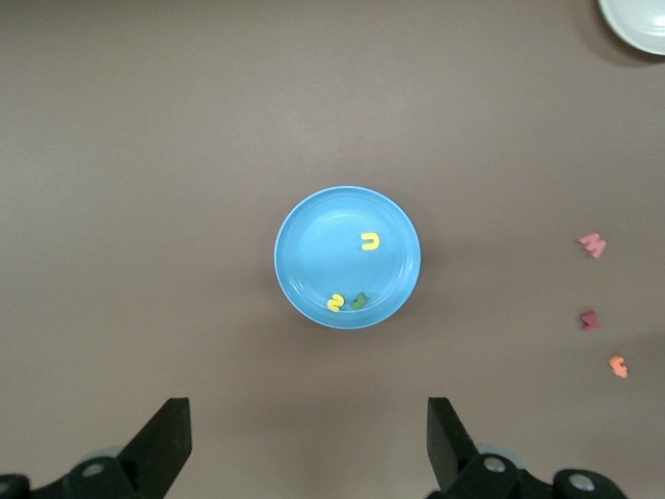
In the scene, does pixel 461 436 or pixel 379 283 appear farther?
pixel 379 283

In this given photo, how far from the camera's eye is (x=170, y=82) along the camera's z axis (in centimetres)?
53.7

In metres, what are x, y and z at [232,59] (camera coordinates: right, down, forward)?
(-0.137, -0.257, 0.530)

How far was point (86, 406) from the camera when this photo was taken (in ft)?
2.031

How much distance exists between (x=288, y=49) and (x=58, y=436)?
67.7 centimetres

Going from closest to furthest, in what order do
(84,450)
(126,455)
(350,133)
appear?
(126,455) < (350,133) < (84,450)

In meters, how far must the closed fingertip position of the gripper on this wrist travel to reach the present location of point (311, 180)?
0.423

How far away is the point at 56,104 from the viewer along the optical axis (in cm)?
54.5

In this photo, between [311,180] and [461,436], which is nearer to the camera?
[461,436]

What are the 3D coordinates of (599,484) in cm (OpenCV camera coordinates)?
(6.1, 5.3, 9.2)

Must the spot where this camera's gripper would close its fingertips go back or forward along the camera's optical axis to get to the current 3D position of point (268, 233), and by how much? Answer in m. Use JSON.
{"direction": "forward", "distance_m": 0.403}

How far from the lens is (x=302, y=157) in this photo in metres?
0.549

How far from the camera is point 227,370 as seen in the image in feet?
1.979

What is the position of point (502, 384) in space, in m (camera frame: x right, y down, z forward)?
(0.248, 0.194, 0.596)

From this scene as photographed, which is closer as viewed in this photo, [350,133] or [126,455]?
[126,455]

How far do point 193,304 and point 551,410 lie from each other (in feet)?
1.825

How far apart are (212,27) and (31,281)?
1.465ft

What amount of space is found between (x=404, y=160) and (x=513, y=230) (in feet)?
0.594

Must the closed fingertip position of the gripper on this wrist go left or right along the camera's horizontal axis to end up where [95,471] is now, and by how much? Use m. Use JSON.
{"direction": "left", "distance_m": 0.051}

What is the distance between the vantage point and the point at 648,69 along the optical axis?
52.1cm

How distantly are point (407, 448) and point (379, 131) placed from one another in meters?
0.473

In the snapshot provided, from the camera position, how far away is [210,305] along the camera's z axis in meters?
0.587

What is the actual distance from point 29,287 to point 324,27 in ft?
1.840

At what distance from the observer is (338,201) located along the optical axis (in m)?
0.548

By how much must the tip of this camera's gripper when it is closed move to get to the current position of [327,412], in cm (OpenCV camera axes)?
(-0.2, 17.8, 44.6)

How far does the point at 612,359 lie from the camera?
585 mm

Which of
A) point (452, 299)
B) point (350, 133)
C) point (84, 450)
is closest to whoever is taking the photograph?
point (350, 133)
